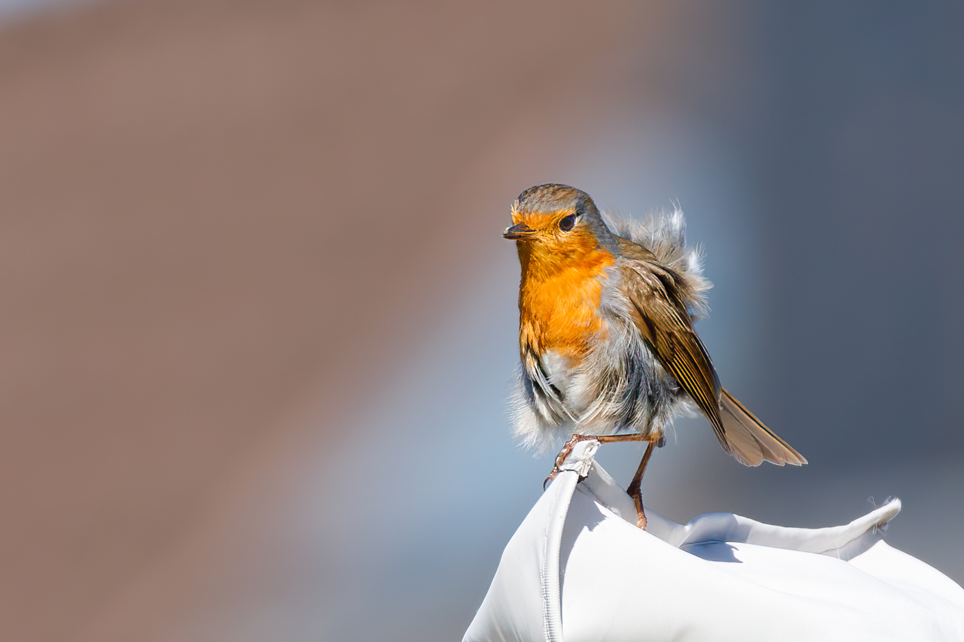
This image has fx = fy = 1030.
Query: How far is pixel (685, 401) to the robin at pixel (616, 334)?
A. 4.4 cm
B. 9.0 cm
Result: A
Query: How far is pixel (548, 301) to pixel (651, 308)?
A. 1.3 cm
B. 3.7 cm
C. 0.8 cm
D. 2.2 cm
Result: B
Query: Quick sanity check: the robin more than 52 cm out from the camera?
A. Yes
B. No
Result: B
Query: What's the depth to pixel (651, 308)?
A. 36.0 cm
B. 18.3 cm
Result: A
